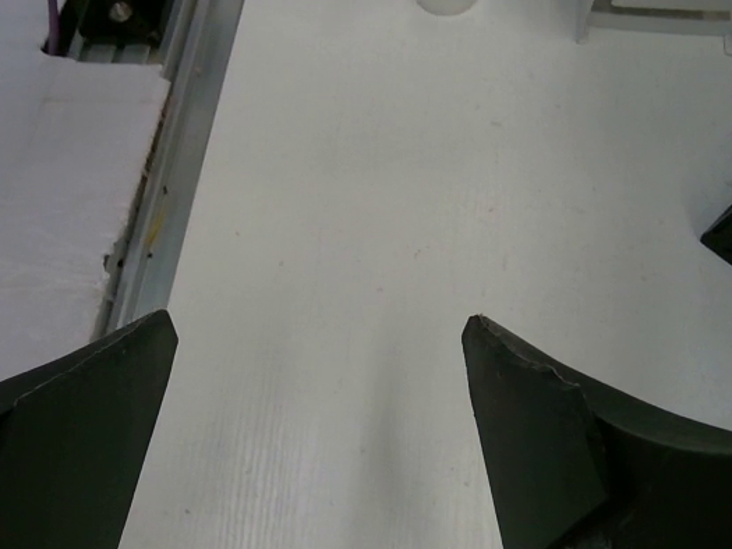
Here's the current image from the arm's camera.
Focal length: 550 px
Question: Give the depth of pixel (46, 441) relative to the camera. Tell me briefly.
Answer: Pixel (46, 441) is at a depth of 3.3 inches.

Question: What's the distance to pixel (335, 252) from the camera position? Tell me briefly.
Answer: In this image, the depth of pixel (335, 252) is roughly 13.8 inches.

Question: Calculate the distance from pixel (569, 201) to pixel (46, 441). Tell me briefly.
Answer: The distance of pixel (569, 201) from pixel (46, 441) is about 13.2 inches.

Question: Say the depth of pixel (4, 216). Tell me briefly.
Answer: The estimated depth of pixel (4, 216) from the camera is 14.8 inches.

